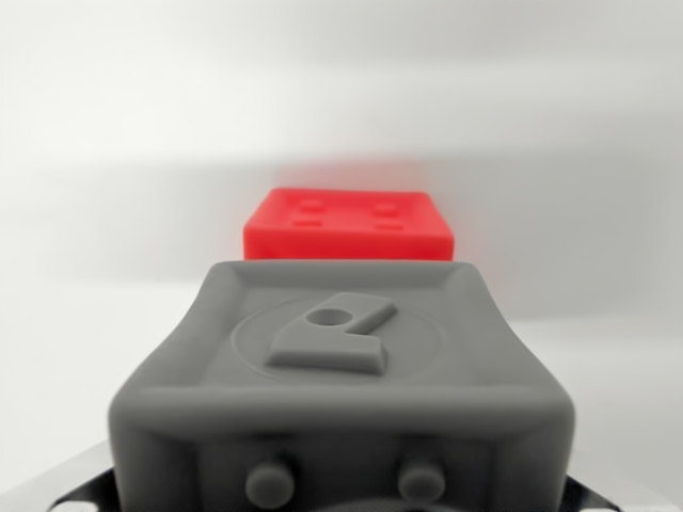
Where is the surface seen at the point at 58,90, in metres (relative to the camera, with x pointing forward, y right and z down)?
(0.176, -0.094, -0.054)

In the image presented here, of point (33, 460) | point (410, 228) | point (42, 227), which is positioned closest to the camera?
point (410, 228)

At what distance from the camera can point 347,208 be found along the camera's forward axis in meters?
0.17

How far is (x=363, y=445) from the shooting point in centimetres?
6.8

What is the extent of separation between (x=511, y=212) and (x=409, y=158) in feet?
0.13

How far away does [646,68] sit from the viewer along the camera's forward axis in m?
0.17

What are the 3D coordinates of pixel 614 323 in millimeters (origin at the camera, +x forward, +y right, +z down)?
(198, 96, 24)

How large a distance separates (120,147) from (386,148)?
0.291 feet

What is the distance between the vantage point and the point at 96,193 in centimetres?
18.6

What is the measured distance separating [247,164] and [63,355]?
0.10 m

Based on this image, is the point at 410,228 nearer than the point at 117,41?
Yes

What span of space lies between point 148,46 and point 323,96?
0.06 meters

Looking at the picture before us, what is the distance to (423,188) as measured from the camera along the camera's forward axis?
184 mm

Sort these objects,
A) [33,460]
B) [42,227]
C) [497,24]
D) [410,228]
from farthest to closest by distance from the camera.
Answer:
[33,460]
[42,227]
[497,24]
[410,228]

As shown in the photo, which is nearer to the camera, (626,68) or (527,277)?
(626,68)

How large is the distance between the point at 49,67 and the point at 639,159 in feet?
0.64

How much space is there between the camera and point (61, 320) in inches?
7.86

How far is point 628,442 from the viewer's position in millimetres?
212

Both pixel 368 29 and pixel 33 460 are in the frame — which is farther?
pixel 33 460

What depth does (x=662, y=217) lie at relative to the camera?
0.610 feet

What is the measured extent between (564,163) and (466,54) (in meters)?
0.05

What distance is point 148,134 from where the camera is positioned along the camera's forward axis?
0.590 feet

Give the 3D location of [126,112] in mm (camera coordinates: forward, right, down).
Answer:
(178, -73, -47)
